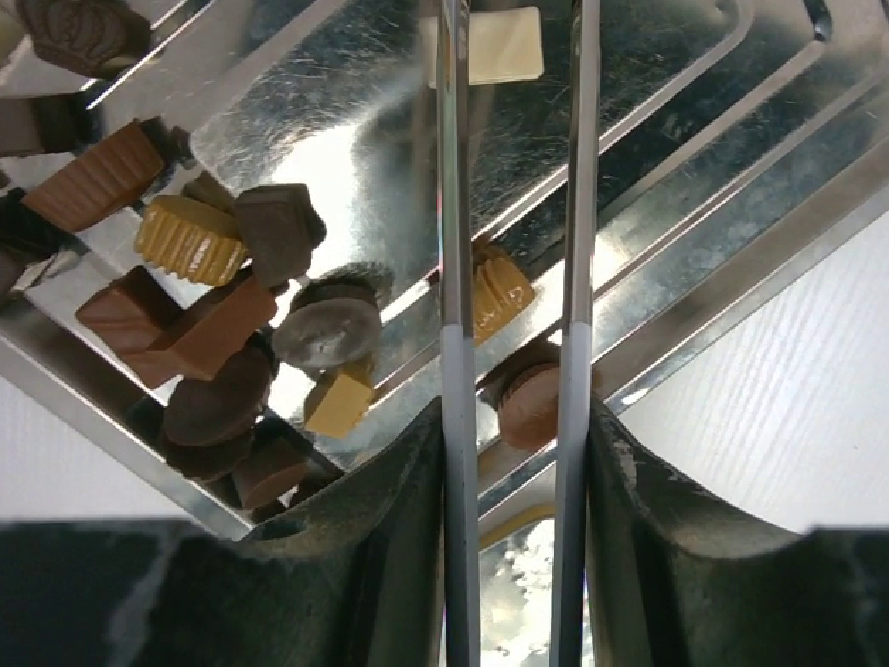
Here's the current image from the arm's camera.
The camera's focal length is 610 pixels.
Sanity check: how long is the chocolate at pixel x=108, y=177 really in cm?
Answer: around 3 cm
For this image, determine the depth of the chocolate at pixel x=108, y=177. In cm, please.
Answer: around 17 cm
